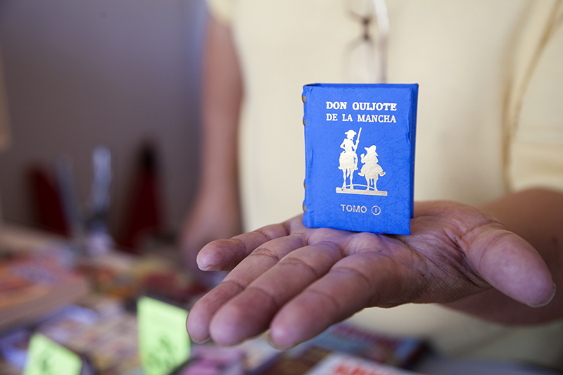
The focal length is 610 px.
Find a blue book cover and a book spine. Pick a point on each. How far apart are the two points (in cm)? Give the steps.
Blue book cover: at (359, 155), depth ≈ 25.7 cm
Book spine: at (307, 163), depth ≈ 26.9 cm
Gap across the image ≈ 2.2 cm
Depth gap = 26.9 − 25.7 = 1.2 cm
Distance = √(gap across the image² + depth gap²) = √(2.2² + 1.2²) = 2.5 cm
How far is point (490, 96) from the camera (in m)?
0.361
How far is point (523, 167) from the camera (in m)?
0.363
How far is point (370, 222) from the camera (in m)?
0.262
